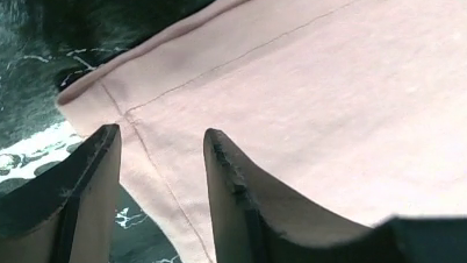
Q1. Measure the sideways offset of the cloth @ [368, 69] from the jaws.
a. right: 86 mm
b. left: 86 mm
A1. a

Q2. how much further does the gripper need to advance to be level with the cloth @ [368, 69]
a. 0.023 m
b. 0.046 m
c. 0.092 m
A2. b

